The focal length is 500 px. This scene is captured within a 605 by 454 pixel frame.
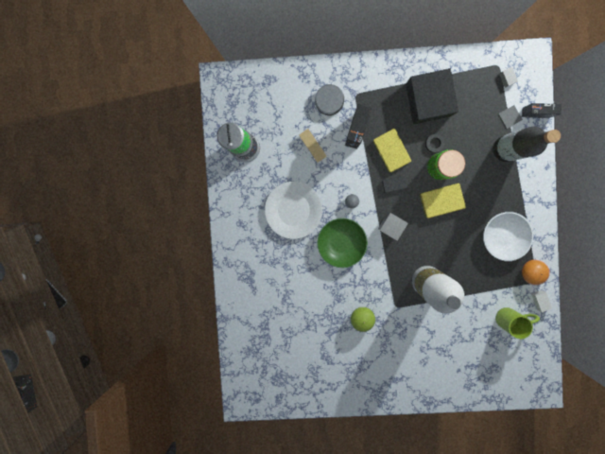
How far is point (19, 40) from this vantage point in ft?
7.471

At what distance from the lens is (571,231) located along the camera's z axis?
5.943 ft

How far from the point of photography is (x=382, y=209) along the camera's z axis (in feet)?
4.845

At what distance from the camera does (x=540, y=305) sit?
1443 mm

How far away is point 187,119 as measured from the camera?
7.441ft

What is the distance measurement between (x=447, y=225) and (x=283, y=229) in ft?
1.582

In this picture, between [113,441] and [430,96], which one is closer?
[430,96]

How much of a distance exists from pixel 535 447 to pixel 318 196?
1.710m

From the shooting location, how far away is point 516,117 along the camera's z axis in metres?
1.442

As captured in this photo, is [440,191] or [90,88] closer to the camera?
[440,191]

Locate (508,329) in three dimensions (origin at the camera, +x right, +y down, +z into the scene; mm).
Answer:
(566, 282, 1384)

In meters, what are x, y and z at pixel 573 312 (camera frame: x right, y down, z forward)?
(0.987, 0.312, 1.832)

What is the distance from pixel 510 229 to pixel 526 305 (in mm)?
229

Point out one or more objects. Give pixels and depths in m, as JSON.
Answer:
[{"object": "bottle", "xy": [524, 144], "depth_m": 1.250}, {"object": "sponge", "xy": [441, 200], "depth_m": 1.436}, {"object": "box", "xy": [541, 110], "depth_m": 1.374}, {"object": "bowl", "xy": [508, 235], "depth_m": 1.463}]

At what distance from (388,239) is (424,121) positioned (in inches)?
14.01

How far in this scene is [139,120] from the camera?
227.7 centimetres

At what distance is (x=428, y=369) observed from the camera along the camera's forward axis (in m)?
1.500
